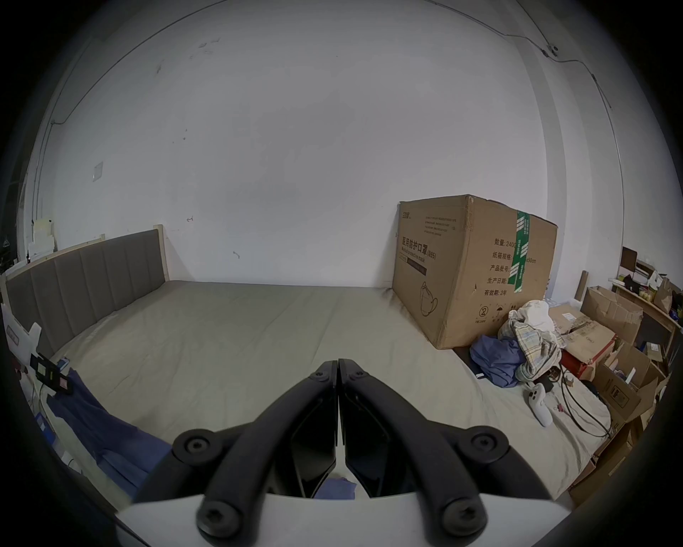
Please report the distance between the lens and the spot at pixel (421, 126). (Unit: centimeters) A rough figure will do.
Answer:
The spot at pixel (421, 126) sits about 91 centimeters away.
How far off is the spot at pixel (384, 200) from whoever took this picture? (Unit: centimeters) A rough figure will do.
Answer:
Depth: 105 centimeters.
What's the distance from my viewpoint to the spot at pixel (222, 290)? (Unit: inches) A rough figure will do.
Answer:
I'd say 39 inches.
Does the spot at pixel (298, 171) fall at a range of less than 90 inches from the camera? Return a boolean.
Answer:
true
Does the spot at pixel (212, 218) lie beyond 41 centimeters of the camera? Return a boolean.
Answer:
true
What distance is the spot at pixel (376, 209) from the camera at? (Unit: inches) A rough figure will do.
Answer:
Roughly 42 inches.
